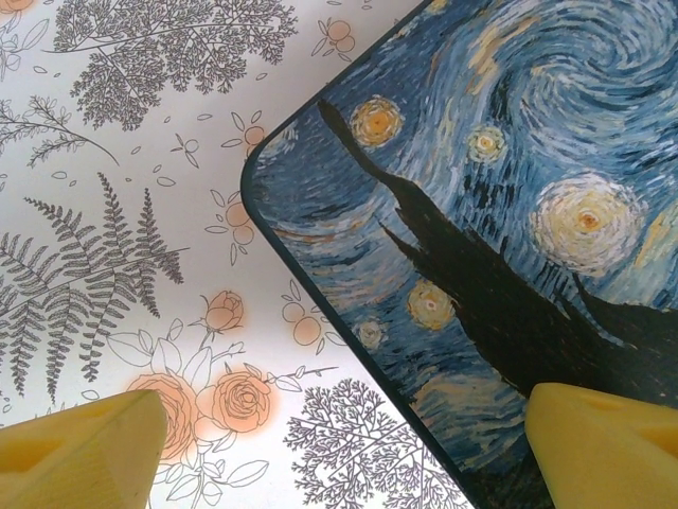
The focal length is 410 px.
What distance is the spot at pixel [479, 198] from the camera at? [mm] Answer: 113 mm, roughly.
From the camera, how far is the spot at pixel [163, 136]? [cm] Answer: Approximately 19.9 cm.
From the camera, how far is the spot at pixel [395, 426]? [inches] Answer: The spot at pixel [395, 426] sits about 6.6 in away.
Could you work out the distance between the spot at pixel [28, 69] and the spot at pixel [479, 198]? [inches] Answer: About 9.6 in, straight-line.
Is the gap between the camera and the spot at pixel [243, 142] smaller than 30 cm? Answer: yep
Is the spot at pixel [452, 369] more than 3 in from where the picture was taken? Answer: yep
